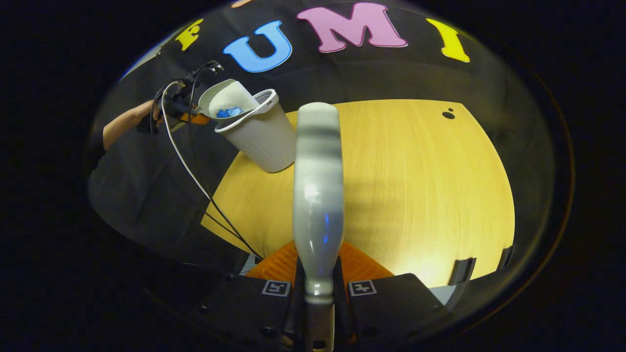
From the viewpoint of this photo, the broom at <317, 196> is 3.8 in away.
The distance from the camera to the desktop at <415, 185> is 12.3 in.
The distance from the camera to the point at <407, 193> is 12.3 in.
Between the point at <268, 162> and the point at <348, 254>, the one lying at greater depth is the point at <268, 162>.
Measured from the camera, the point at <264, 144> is 16.3 in away.
